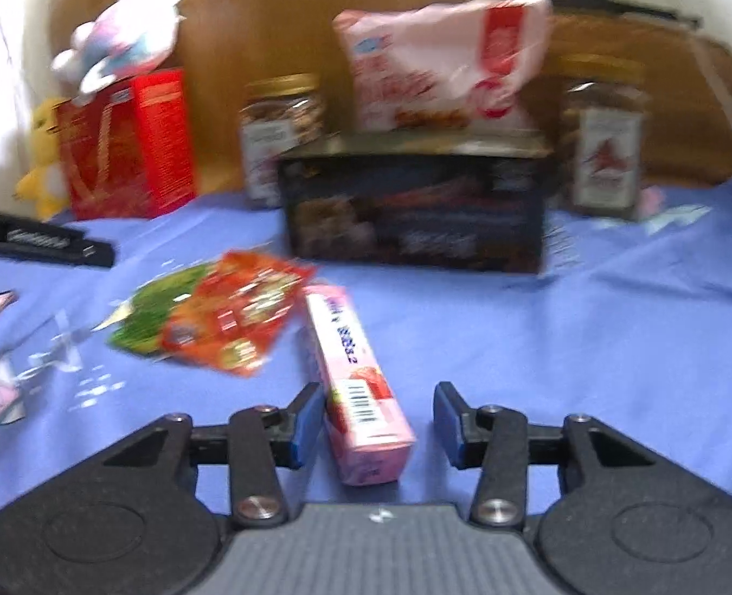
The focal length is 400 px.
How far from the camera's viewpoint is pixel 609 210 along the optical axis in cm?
31.4

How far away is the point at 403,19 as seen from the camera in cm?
33.2

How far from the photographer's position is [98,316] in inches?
10.00

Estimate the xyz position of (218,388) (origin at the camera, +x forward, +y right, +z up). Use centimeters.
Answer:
(18.4, -7.2, -4.4)

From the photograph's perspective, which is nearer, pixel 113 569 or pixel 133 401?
pixel 113 569

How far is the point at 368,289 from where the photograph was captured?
0.845 feet

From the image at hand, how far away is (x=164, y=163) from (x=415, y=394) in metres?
0.464

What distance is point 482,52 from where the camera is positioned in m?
0.318

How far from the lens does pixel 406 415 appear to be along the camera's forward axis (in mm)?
158

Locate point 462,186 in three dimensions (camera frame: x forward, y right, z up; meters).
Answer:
(0.247, 0.061, 0.071)

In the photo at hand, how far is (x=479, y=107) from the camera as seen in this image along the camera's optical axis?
0.326 m

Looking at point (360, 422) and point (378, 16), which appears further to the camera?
point (378, 16)

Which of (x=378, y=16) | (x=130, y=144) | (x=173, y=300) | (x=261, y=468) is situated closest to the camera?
(x=261, y=468)

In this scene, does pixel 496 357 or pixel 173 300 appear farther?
pixel 173 300

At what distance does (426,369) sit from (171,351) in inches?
5.35

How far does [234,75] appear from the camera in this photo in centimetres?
44.6

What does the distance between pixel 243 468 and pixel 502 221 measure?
0.226m

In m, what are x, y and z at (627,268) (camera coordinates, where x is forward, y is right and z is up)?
(0.241, 0.183, 0.021)

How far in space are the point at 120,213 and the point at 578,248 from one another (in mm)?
548

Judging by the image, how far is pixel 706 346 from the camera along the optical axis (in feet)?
0.545

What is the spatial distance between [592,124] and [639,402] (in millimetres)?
255

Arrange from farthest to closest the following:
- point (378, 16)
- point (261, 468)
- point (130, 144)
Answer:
point (130, 144)
point (378, 16)
point (261, 468)
